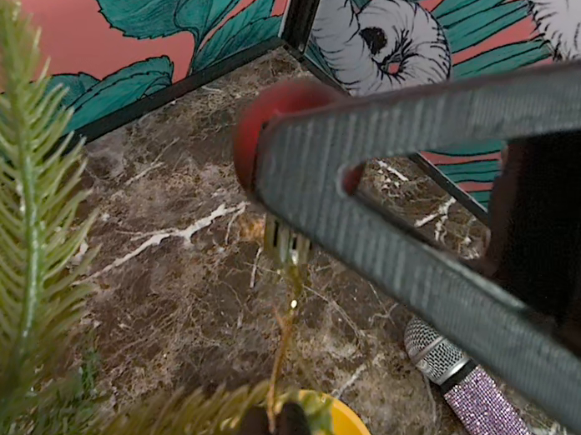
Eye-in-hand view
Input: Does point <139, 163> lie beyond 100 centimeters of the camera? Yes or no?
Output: no
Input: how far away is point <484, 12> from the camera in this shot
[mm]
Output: 606 millimeters from the camera.
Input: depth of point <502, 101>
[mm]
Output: I'd say 82 millimeters.
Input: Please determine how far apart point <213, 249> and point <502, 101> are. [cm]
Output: The distance is about 49.3 centimeters.
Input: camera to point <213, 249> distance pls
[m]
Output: Roughly 0.561 meters.
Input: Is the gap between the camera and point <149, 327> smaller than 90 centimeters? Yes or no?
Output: yes
